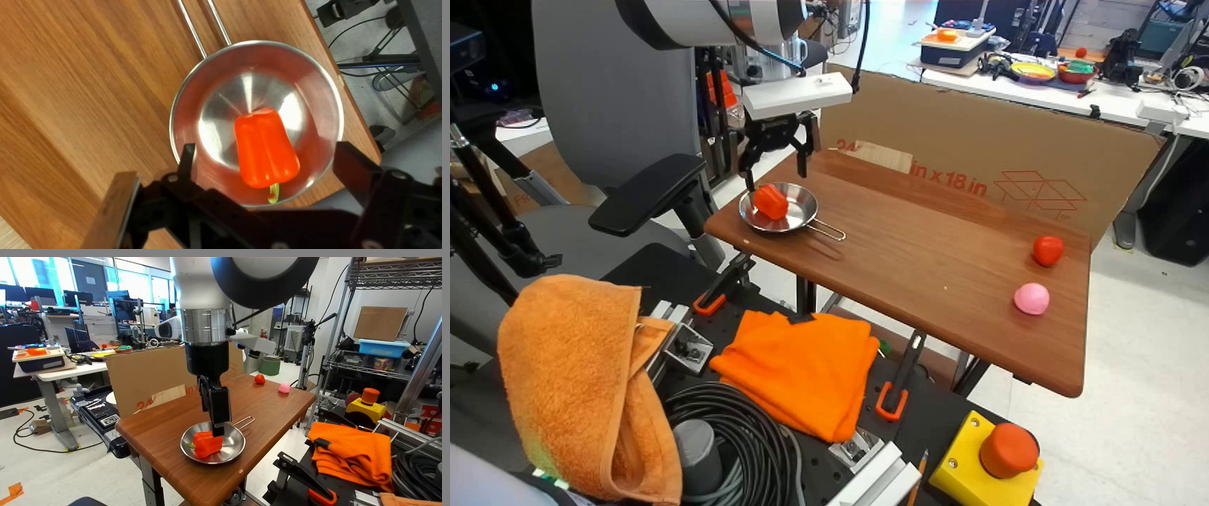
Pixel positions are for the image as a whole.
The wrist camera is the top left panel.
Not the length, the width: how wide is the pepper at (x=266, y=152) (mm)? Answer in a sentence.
Measured across, the pepper at (x=266, y=152) comes to 44 millimetres.
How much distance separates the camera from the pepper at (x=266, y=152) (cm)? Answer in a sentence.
The camera sees the pepper at (x=266, y=152) at a depth of 19.3 centimetres.
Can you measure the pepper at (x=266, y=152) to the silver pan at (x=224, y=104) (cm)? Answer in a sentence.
The real-world distance between the pepper at (x=266, y=152) and the silver pan at (x=224, y=104) is approximately 5.8 centimetres.
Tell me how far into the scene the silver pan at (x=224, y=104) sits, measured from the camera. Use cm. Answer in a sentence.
Relative to the camera, the silver pan at (x=224, y=104) sits at a depth of 22.1 centimetres.
